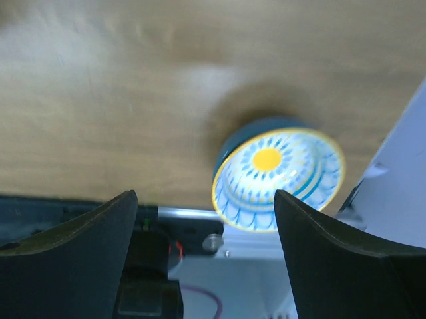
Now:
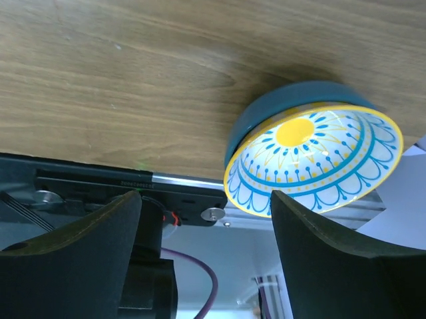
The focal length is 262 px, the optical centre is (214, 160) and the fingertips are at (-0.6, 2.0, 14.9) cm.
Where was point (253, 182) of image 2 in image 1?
[239, 202]
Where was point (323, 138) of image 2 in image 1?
[289, 163]
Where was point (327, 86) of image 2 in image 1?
[284, 118]
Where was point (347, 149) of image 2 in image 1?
[309, 170]
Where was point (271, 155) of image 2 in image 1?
[252, 180]
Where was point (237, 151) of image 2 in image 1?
[218, 170]
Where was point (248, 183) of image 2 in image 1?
[235, 202]
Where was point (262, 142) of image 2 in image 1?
[243, 169]
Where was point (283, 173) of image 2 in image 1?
[264, 195]
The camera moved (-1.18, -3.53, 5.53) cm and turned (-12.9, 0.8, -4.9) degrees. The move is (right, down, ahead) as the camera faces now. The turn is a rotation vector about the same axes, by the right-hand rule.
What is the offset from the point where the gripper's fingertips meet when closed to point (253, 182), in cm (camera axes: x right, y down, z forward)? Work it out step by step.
Match in image 1: (239, 202)
Lens distortion: small
With the camera's turn undone = (239, 202) rotated by (12.9, -0.8, 4.9) degrees = (234, 144)
Parallax in y = 144 - 182 = -38 px
Pixels from centre = 144 - 160 = -16 px
Depth = (focal length · move down - pixels from centre · move ahead) / parallax = (262 · (-3.53) - (-16) · 5.53) / (-38) = (-924.86 - (-88.48)) / (-38) = -836.38 / (-38) = 22.0 cm
Right of the camera = (x - centre x) · depth / focal length = (253 - 214) · 22.0 / 262 = 3.3 cm
Down from the camera = (y - centre y) · depth / focal length = (182 - 160) · 22.0 / 262 = 1.8 cm
Offset = (right, down, depth) - fingertips = (3.3, 1.8, 22.0) - (-0.6, 2.0, 14.9) = (3.9, -0.2, 7.1) cm
Is that point where the fingertips would close? no
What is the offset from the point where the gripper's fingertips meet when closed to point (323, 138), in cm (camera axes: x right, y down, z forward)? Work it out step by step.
Match in image 1: (289, 163)
Lens distortion: small
With the camera's turn undone = (289, 163) rotated by (12.9, -0.8, 4.9) degrees = (289, 110)
Parallax in x = 289 - 323 = -34 px
Pixels from centre = 289 - 214 = 75 px
Depth = (focal length · move right - pixels from centre · move ahead) / parallax = (262 · (-1.18) - 75 · 5.53) / (-34) = (-309.16 - 414.75) / (-34) = -723.91 / (-34) = 21.3 cm
Right of the camera = (x - centre x) · depth / focal length = (323 - 214) · 21.3 / 262 = 8.9 cm
Down from the camera = (y - centre y) · depth / focal length = (138 - 160) · 21.3 / 262 = -1.8 cm
Offset = (right, down, depth) - fingertips = (8.9, -1.8, 21.3) - (-0.6, 2.0, 14.9) = (9.5, -3.8, 6.4) cm
Is that point where the fingertips would close? no
